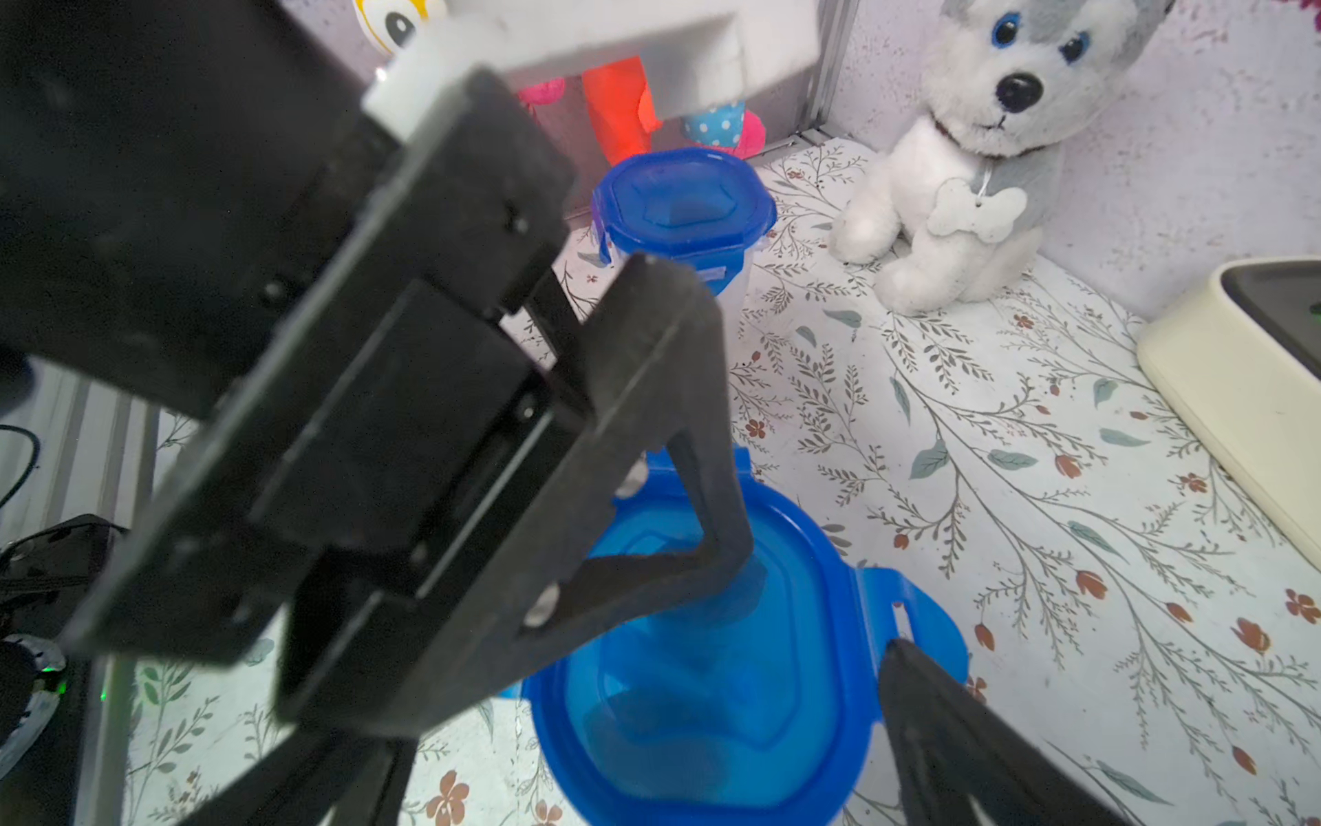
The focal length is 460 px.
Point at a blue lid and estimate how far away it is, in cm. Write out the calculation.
Pixel: (685, 204)
Endpoints: (593, 195), (774, 222)
Span in the image = √((774 - 593)² + (222 - 195)²) = 183 px
Actual span ≈ 8.8 cm
Depth = focal length × actual span / span in the image = 460 × 8.8 / 183 = 22.1 cm
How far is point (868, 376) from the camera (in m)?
0.348
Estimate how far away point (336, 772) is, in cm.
7.0
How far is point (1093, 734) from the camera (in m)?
0.222
